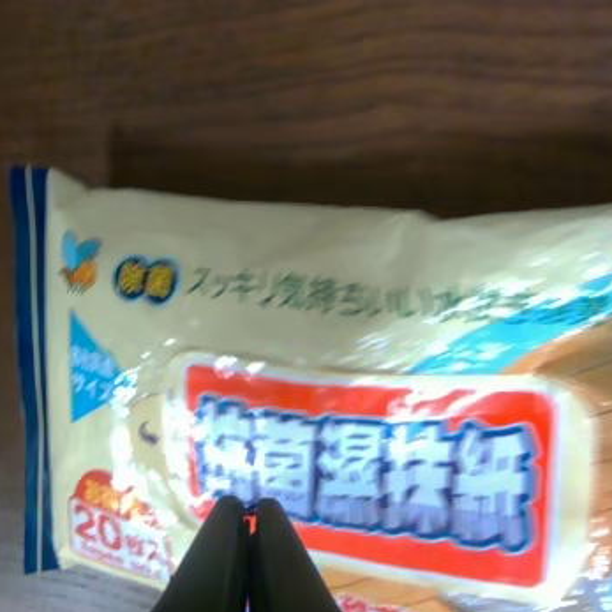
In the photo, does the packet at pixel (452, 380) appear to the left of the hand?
no
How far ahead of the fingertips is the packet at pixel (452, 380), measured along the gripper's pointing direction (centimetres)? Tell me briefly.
3.4 cm.
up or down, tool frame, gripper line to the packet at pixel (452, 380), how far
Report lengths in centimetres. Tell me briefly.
Looks like 0.8 cm up.
